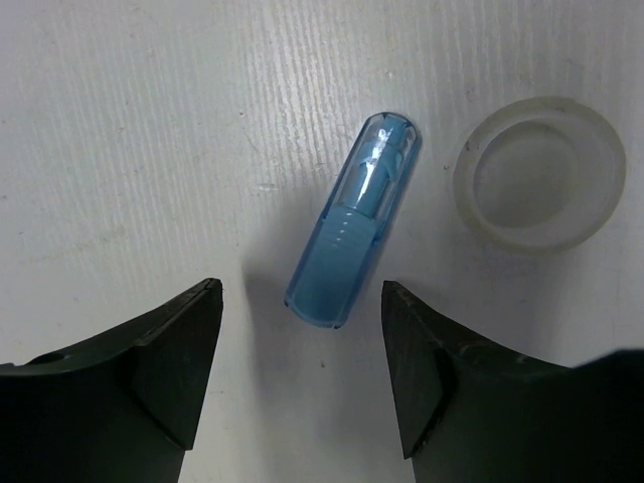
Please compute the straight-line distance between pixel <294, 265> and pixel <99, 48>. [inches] Approximately 4.7 inches.
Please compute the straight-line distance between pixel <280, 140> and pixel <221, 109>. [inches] Approximately 1.1 inches.
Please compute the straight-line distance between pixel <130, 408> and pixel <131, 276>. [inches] Approximately 4.7 inches.
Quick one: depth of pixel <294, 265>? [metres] It's about 0.166 metres away.
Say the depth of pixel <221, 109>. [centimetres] It's about 15.7 centimetres away.
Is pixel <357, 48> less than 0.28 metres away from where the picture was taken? yep
